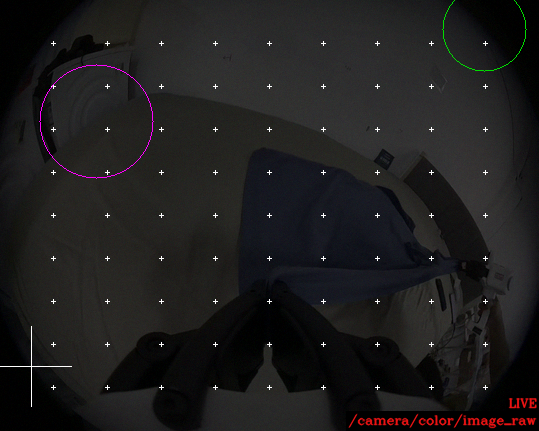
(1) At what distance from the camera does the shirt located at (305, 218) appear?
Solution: 11.7 inches
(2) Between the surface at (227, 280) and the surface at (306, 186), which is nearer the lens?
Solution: The surface at (227, 280)
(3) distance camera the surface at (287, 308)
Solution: 3.0 inches
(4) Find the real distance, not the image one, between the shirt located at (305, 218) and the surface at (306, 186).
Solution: 3.8 inches
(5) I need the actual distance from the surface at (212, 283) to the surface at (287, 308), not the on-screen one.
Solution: 5.5 inches
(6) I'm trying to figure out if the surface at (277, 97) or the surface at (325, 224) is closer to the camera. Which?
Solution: The surface at (325, 224)
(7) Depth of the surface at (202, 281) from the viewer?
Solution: 7.1 inches
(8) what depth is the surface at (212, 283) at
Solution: 7.2 inches
